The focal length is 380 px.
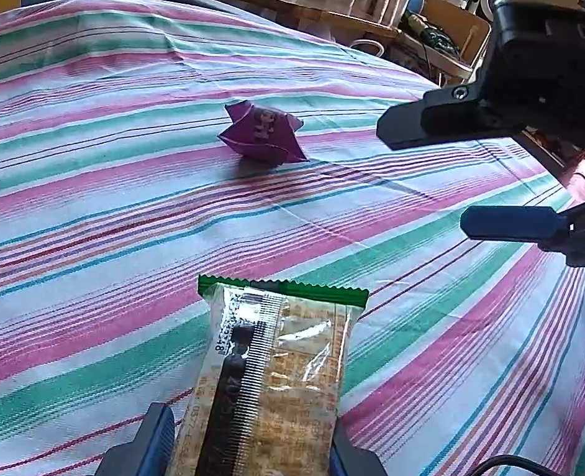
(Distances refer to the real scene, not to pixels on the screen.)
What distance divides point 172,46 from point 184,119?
0.154 m

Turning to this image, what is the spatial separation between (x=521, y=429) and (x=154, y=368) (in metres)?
0.178

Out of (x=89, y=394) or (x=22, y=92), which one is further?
(x=22, y=92)

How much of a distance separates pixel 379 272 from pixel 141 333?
0.127 meters

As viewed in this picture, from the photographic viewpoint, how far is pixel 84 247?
0.510ft

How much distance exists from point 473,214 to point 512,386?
9.4 cm

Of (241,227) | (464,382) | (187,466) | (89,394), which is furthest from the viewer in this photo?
(241,227)

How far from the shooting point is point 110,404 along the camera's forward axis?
0.108 meters

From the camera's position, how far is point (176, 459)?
84 mm

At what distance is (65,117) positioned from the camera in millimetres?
234

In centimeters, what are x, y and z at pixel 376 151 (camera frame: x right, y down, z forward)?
(7.4, -7.8, 32.6)

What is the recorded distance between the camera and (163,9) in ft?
1.261

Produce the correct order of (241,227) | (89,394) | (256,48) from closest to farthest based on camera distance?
(89,394) → (241,227) → (256,48)

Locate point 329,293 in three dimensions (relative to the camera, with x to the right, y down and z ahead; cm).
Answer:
(1.4, 2.0, 13.8)

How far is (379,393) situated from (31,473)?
0.133 m

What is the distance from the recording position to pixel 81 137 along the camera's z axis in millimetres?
221

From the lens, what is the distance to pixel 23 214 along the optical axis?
15.8 cm

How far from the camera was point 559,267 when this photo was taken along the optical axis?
0.985 feet

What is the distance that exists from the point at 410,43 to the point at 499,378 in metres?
1.733

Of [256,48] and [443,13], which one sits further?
[443,13]

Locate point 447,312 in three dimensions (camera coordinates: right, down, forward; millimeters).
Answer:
(86, 37, 196)

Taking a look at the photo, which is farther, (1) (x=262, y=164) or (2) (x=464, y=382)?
(1) (x=262, y=164)

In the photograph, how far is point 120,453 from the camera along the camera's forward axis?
76mm
